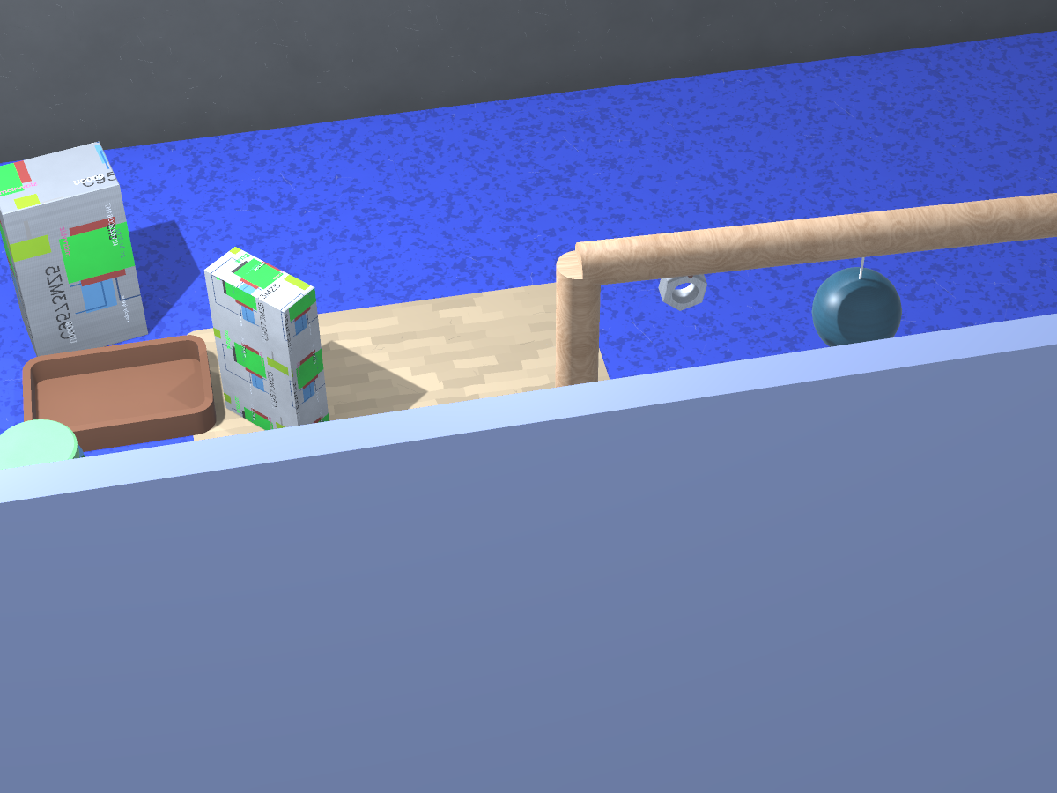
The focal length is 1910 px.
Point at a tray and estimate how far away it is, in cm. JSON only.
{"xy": [123, 391], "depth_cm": 166.6}
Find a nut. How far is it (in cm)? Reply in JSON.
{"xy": [685, 294], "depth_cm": 119.5}
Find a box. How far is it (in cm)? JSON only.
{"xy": [267, 342], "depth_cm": 154.9}
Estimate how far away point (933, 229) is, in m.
1.165
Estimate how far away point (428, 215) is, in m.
1.847
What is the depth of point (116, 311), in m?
1.692
